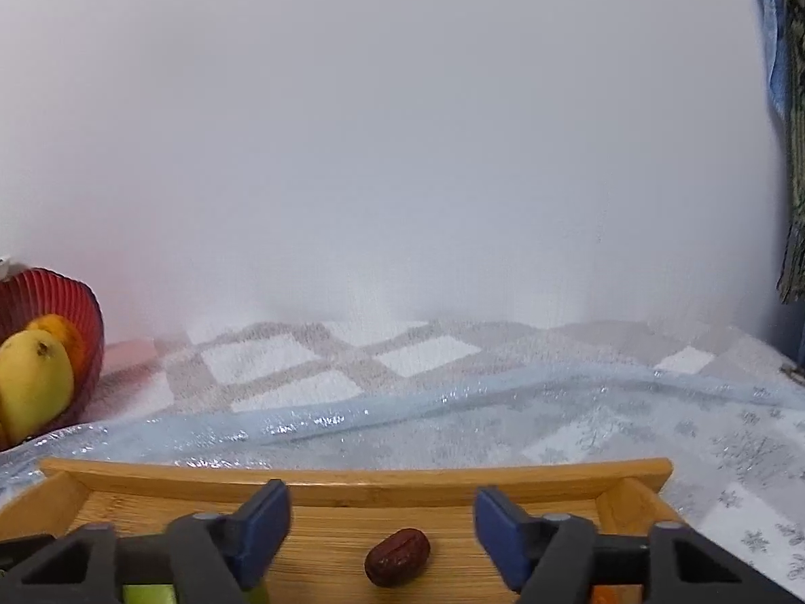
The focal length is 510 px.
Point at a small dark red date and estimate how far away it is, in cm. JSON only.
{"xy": [398, 558], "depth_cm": 20.9}
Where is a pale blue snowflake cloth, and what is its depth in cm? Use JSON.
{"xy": [797, 477], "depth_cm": 24.6}
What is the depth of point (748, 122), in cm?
39.1
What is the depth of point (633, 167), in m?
0.440
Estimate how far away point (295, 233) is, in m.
0.508
